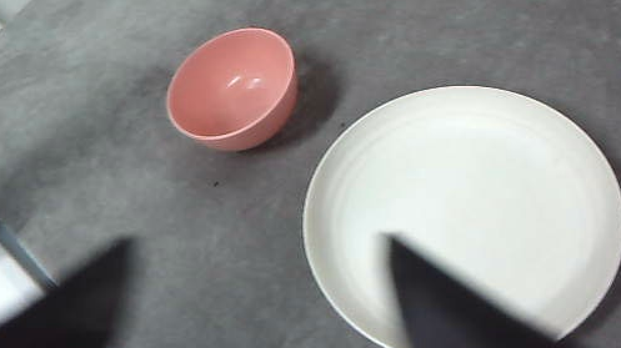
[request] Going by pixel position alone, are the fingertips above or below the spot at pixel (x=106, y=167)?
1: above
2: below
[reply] 2: below
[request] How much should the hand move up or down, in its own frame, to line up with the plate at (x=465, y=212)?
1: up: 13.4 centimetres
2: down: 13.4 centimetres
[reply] 2: down: 13.4 centimetres
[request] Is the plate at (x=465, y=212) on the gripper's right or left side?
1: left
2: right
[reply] 2: right
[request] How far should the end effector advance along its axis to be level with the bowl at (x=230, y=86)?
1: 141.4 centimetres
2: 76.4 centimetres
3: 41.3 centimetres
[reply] 3: 41.3 centimetres
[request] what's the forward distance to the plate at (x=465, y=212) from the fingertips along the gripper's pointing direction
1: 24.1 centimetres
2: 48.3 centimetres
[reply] 1: 24.1 centimetres
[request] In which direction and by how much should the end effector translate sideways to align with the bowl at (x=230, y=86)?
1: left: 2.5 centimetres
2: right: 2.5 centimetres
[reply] 1: left: 2.5 centimetres
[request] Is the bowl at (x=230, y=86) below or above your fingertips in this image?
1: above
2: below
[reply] 1: above
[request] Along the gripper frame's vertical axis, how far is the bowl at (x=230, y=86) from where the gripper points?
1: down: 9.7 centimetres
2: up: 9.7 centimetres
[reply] 1: down: 9.7 centimetres
